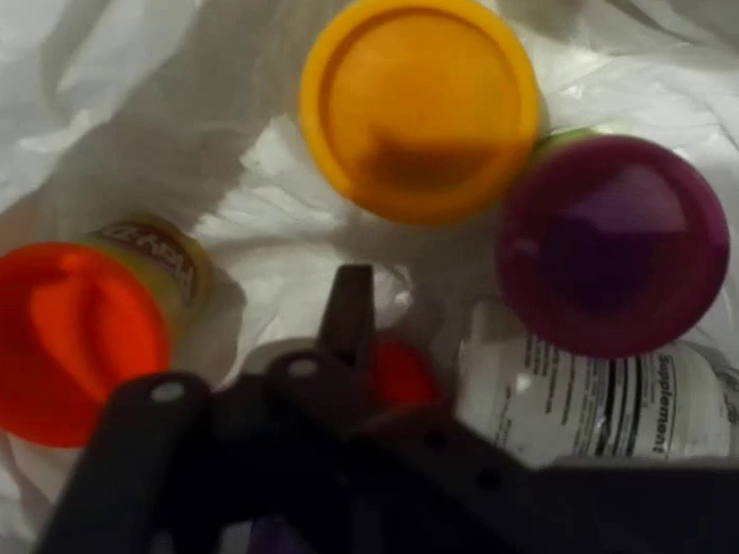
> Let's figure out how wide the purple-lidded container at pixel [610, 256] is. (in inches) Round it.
2 in
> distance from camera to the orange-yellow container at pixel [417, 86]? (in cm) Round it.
16 cm
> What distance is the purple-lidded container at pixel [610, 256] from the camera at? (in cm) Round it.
17 cm
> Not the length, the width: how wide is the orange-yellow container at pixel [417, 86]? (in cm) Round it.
5 cm
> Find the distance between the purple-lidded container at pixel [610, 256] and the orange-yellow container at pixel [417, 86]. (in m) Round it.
0.06 m
